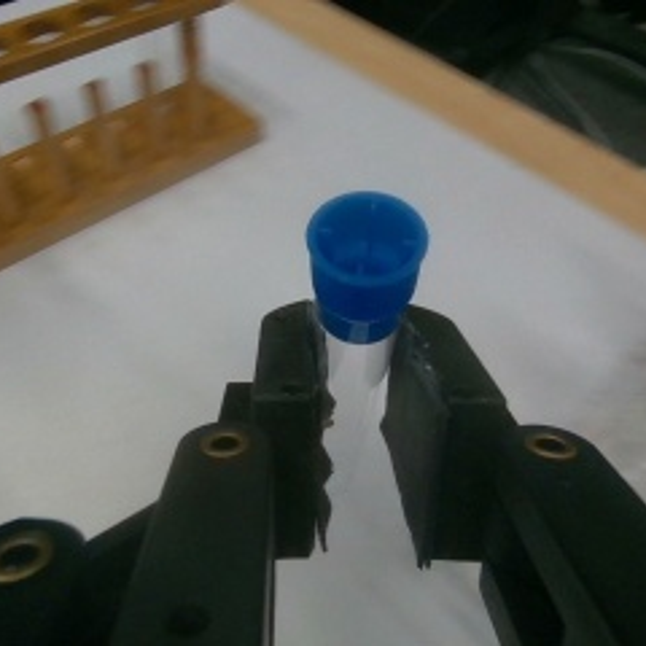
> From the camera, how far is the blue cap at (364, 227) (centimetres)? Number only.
7.1
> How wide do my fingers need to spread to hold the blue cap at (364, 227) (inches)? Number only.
0.5
